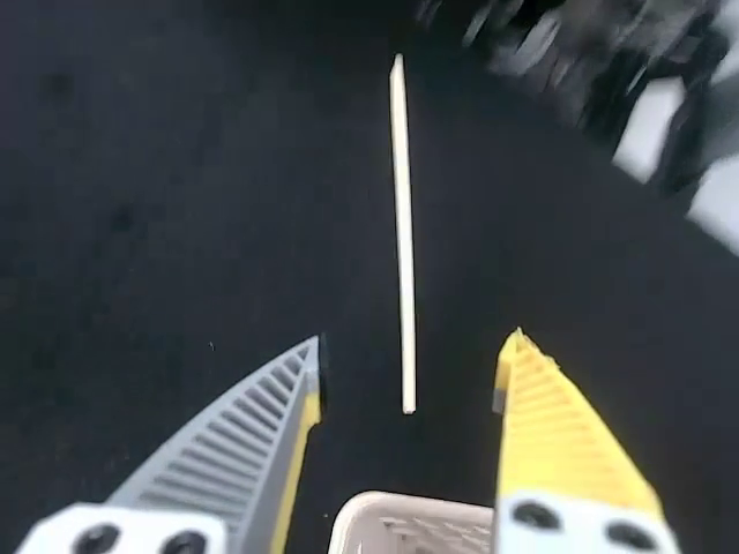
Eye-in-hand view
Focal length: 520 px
How far into the scene is the spot at pixel (x=173, y=487), counting from the camera (centimeters)?
8.2 cm from the camera.
How far into the scene is the spot at pixel (x=504, y=266), counting from the camera (centimeters)?
29.8 cm from the camera.
How far into the scene is the spot at pixel (x=229, y=402), counting from the camera (centimeters)?
10.2 cm from the camera.
How far into the scene is the spot at pixel (x=69, y=94), counting from the camera (centimeters)?
23.9 cm from the camera.
How far into the scene is the spot at pixel (x=413, y=493), counting from the camera (centimeters)?
26.1 cm from the camera.
How far into the scene is the spot at pixel (x=405, y=61), counting from the camera (centimeters)?
29.9 cm from the camera.
How far from the spot at pixel (x=405, y=61) is the spot at pixel (x=413, y=493) (centimeters)?
Estimated: 23.2 cm.
